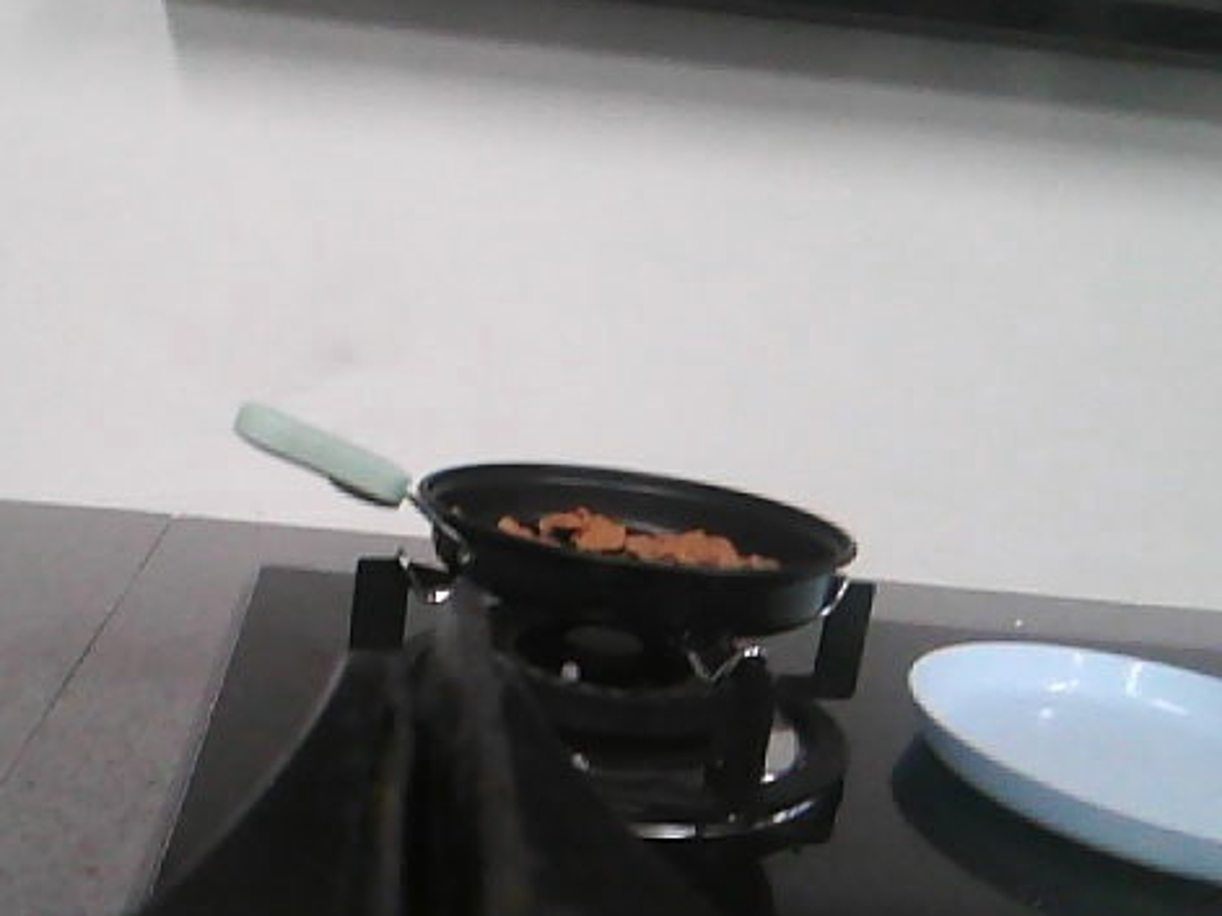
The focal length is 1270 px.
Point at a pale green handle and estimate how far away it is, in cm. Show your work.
Location: (325, 450)
Edge pixels: (237, 411), (408, 497)
Size in the image = √((408 - 237)² + (497 - 411)²) = 191 px
Physical size ≈ 6.5 cm
Distance = focal length × physical size / size in the image = 1270 × 6.5 / 191 = 43.2 cm
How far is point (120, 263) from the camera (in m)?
0.71
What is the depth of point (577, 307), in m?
0.73
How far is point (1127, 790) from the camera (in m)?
0.48
